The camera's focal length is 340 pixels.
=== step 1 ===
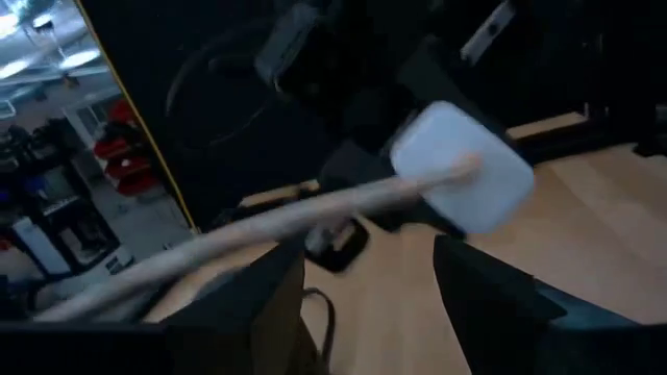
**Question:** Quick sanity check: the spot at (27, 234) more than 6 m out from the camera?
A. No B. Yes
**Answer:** A. No

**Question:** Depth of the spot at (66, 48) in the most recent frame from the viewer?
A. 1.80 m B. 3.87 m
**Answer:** B. 3.87 m

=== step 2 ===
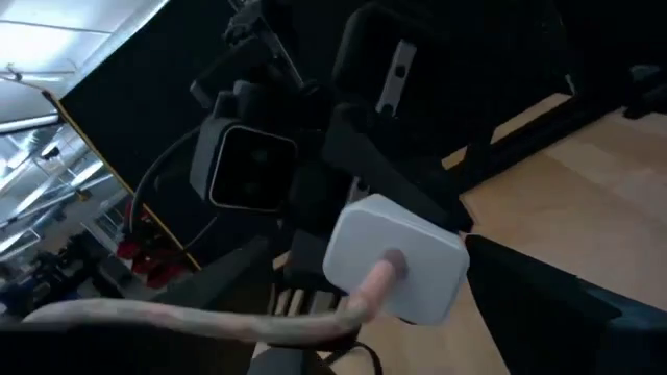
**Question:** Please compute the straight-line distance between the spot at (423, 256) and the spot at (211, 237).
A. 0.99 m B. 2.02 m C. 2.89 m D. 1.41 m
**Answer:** D. 1.41 m

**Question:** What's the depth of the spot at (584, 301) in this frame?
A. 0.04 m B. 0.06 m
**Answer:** B. 0.06 m

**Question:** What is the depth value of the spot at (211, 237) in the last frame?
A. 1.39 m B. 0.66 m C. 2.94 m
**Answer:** A. 1.39 m

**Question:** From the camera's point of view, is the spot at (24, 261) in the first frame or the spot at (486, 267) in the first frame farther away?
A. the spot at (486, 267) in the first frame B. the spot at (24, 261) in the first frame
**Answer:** B. the spot at (24, 261) in the first frame

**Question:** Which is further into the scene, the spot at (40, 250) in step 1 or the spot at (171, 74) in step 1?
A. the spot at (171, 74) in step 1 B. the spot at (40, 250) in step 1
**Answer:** B. the spot at (40, 250) in step 1

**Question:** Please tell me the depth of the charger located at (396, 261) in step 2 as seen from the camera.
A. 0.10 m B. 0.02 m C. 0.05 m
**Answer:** A. 0.10 m

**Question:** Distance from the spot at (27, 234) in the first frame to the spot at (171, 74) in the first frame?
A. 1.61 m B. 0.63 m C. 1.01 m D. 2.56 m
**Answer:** D. 2.56 m

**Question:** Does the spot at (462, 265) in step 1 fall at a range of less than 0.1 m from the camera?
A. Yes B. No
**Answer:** A. Yes

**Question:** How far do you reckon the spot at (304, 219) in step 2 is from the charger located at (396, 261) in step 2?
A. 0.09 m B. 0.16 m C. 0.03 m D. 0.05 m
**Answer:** A. 0.09 m

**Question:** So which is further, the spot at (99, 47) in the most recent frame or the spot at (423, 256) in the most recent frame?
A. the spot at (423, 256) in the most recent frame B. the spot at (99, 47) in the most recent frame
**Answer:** B. the spot at (99, 47) in the most recent frame

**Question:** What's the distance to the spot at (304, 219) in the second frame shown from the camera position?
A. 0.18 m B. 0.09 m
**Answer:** A. 0.18 m

